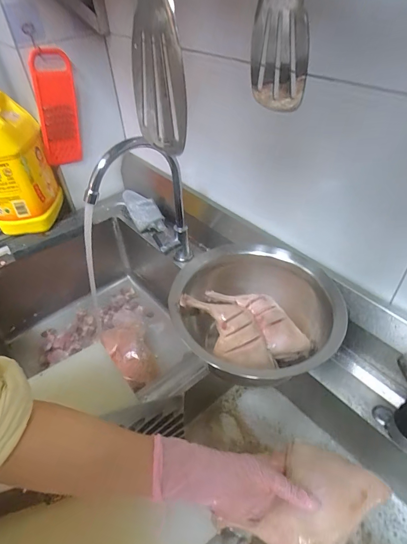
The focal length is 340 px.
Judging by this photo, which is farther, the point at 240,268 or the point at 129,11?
the point at 129,11

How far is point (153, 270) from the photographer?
1.026m

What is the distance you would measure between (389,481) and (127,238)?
2.696 ft

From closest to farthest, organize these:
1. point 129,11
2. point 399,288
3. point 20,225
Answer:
point 399,288, point 129,11, point 20,225

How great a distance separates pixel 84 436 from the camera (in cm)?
35.0

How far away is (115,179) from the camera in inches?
41.12

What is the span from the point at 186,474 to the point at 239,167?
0.656m

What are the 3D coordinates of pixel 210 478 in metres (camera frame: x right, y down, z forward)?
(0.007, 0.216, 0.355)

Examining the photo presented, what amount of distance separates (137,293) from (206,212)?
0.374 meters

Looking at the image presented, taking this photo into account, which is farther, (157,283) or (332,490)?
(157,283)

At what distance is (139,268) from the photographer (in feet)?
3.471

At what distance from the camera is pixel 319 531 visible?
340 millimetres

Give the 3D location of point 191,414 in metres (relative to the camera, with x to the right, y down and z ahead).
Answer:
(-0.023, 0.282, 0.673)

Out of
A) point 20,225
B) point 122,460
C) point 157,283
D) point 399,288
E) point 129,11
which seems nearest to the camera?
point 122,460

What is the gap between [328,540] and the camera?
1.095 feet

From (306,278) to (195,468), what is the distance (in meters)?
0.362

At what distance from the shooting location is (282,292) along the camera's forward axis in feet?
2.066

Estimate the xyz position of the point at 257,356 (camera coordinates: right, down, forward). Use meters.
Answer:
(0.084, 0.133, 0.536)

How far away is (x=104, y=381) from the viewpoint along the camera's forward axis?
55.7 cm

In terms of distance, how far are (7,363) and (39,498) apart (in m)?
0.207

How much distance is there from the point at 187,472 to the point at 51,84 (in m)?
0.869

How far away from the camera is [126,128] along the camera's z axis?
976mm

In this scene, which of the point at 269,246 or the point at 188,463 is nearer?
the point at 188,463
